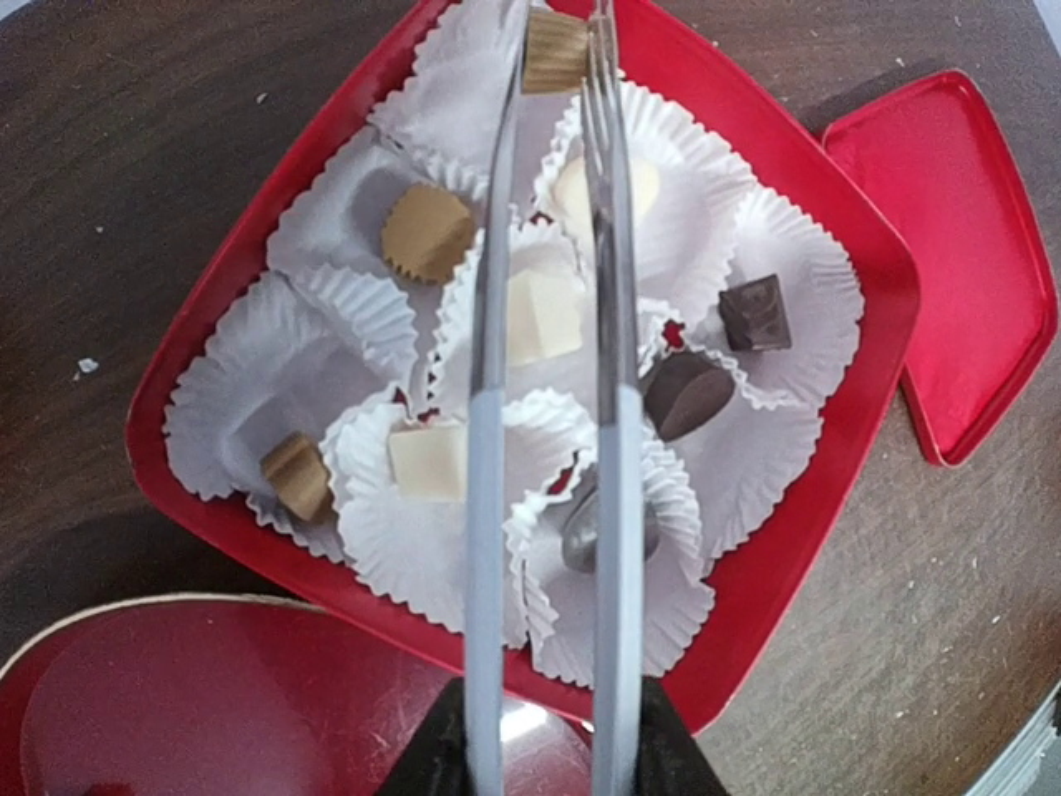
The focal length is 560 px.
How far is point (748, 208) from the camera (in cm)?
17.8
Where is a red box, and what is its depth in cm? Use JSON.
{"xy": [756, 581], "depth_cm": 17.0}
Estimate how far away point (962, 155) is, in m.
0.244
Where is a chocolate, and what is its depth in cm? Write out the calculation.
Location: (753, 307)
Endpoints: (747, 284), (761, 351)
Size in pixels = √((761 − 747)² + (351 − 284)²) = 68 px
Physical size ≈ 2.3 cm
Distance = focal length × physical size ÷ size in pixels = 560 × 2.3 ÷ 68 = 18.9 cm
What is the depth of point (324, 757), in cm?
17.3
